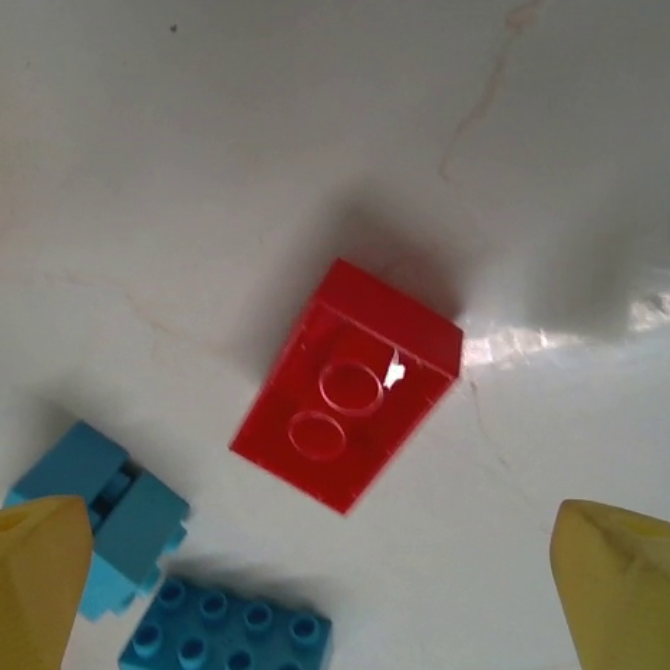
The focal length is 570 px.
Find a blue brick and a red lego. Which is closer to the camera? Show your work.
Blue brick: pixel (197, 627), depth ~ 18.6 cm
Red lego: pixel (366, 362), depth ~ 11.0 cm
Compare the depths: 11.0 < 18.6
Answer: red lego
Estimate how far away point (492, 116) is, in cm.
10.4
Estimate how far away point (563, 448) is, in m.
0.13
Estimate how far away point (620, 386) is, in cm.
12.1
